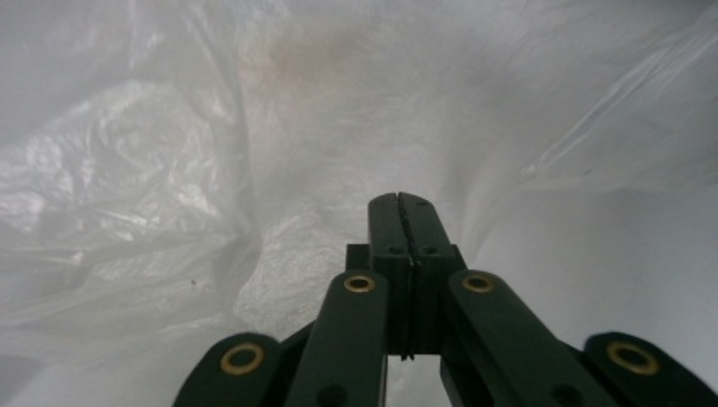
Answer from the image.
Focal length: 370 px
As far as I can tell, the plastic bag at (x=171, y=194) is 19 cm from the camera.
Out of the spot at pixel (x=466, y=207) and the spot at pixel (x=568, y=38), the one further from the camera is the spot at pixel (x=568, y=38).
The spot at pixel (x=561, y=243) lies at roughly 18 cm from the camera.
